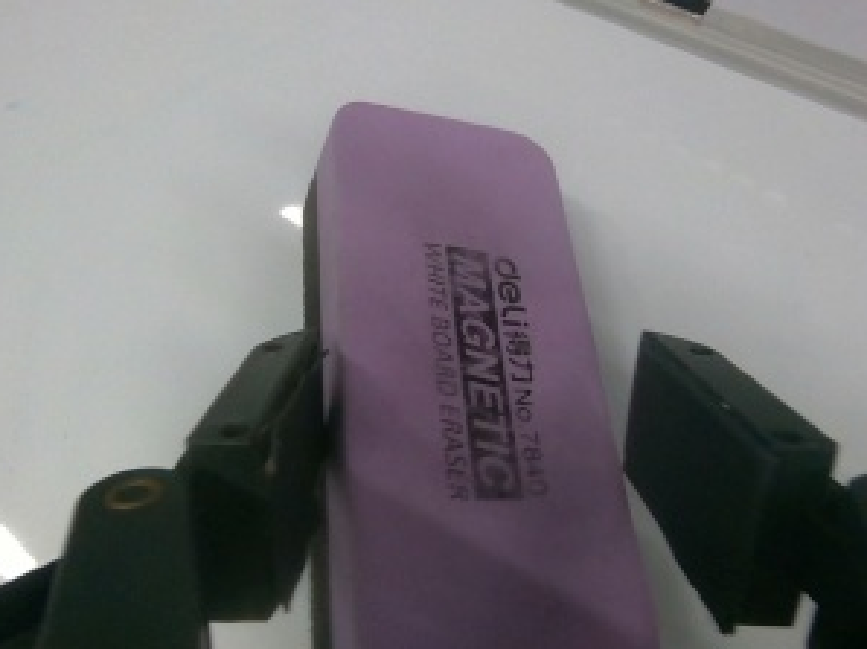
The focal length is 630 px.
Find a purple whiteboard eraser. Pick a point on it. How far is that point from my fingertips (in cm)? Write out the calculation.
Where the fingertips would meet: pixel (464, 382), depth ≈ 11.2 cm
Purple whiteboard eraser: pixel (487, 586), depth ≈ 8.2 cm
Forward = object depth - fingertip depth = 8.2 - 11.2 = -3.0 cm
Right of the fingertips ≈ 0.1 cm
Down from the fingertips ≈ 2.5 cm
Distance = sqrt(forward^2 + right^2 + down^2) = sqrt((-3.0)^2 + 0.1^2 + 2.5^2) = 3.9 cm
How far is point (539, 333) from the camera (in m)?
0.104
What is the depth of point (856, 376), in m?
0.141
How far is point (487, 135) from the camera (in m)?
0.140
